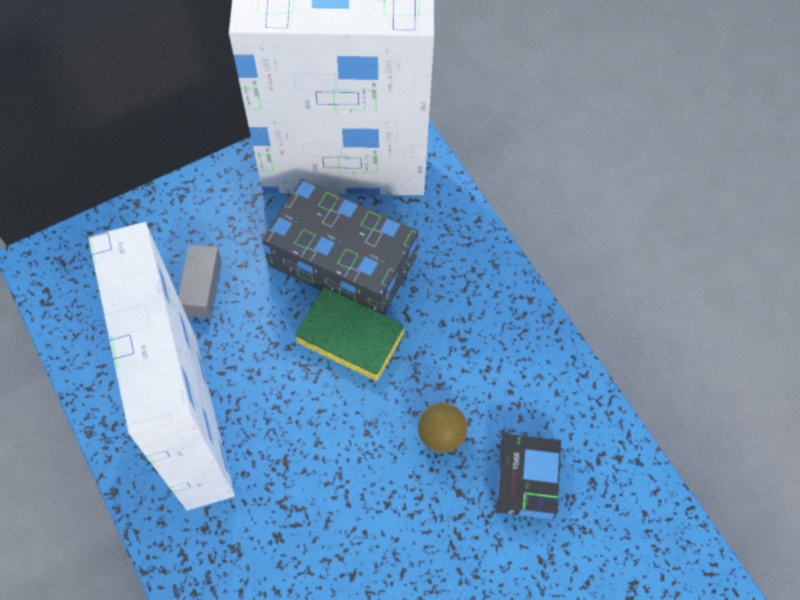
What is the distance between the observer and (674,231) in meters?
2.123

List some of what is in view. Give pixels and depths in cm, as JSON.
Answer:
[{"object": "ball", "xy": [442, 427], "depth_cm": 111.0}]

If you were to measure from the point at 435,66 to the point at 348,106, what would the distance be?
122.0 cm

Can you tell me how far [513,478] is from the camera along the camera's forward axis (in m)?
1.112

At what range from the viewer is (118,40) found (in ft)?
4.375

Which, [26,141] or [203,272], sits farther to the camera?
[26,141]

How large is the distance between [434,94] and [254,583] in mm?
1427

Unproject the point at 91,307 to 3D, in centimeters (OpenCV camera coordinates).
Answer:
(-37.7, 0.9, 122.9)

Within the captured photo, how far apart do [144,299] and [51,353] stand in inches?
13.36

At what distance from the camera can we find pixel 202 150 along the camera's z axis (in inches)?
64.01

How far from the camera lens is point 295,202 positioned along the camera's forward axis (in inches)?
47.81

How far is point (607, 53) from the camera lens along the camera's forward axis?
2323 mm

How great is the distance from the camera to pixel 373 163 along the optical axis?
1235 mm

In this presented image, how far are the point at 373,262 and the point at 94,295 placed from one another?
1.150 feet

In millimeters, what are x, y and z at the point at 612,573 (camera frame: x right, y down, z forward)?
(232, 299, 1099)

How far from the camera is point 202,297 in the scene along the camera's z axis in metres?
1.200

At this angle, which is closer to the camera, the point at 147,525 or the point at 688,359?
the point at 147,525

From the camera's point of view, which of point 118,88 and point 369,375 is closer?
point 369,375
